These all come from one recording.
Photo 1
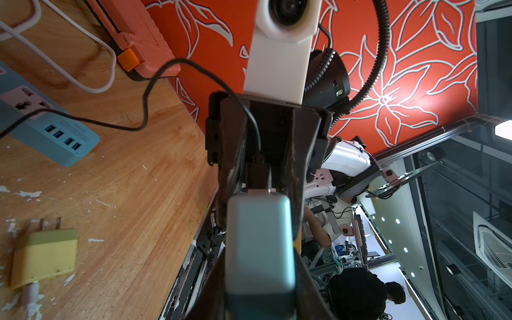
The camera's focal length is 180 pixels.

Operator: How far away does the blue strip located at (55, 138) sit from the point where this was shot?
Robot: About 228 millimeters
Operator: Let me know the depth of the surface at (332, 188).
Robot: About 447 millimeters
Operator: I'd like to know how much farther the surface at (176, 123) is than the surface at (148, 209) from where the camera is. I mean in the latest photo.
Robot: About 189 millimeters
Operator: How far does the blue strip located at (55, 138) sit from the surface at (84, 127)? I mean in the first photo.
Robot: About 41 millimeters
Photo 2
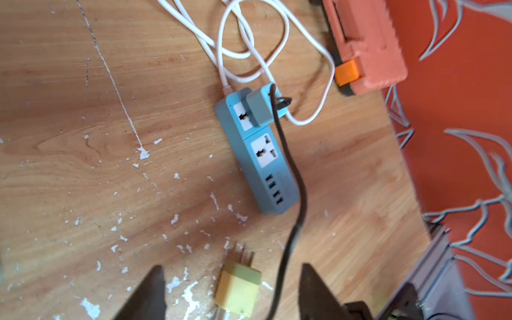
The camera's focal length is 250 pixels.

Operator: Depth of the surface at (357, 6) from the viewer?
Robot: About 480 millimeters
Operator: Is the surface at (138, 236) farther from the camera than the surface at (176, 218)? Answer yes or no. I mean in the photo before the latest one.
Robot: No
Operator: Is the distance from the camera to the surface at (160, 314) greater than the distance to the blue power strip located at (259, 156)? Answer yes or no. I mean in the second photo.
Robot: No
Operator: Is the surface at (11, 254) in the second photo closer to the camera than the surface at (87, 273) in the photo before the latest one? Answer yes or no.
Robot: Yes
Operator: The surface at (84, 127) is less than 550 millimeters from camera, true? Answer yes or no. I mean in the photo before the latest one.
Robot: Yes
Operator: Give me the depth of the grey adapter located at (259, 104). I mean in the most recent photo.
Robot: About 291 millimeters
